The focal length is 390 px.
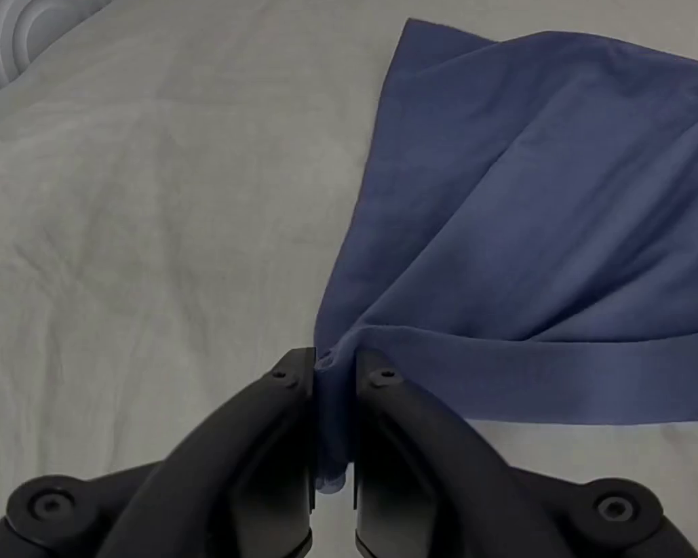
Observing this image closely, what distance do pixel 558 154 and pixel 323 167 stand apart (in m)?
0.159

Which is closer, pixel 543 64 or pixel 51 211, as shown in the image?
pixel 543 64

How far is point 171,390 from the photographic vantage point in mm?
200

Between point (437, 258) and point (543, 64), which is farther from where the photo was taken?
point (543, 64)

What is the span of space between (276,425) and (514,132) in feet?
0.774

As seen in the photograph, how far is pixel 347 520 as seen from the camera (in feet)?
0.533

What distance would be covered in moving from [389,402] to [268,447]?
0.094 feet

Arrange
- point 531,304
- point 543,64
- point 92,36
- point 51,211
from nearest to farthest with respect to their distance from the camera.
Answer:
point 531,304 → point 543,64 → point 51,211 → point 92,36

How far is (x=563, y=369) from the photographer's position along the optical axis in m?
0.157

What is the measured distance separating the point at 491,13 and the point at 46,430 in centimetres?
56.6

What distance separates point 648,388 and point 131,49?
2.140ft

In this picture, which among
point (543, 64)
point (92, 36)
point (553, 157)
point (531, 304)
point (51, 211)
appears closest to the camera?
point (531, 304)

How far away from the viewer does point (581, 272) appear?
0.186 m

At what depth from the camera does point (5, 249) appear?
0.267m

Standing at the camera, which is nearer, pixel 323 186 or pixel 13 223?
pixel 323 186

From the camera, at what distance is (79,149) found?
1.041 feet

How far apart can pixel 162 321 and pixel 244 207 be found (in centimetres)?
9.4

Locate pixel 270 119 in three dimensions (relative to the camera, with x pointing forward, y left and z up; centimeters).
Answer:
(29.2, 6.5, 12.9)

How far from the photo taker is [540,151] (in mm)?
213

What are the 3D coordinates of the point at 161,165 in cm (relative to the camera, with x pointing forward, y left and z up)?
(28.6, 15.8, 8.9)

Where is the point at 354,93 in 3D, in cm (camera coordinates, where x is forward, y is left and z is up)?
(29.5, -0.5, 15.4)

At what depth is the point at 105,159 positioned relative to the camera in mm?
301

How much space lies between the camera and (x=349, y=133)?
0.272 metres
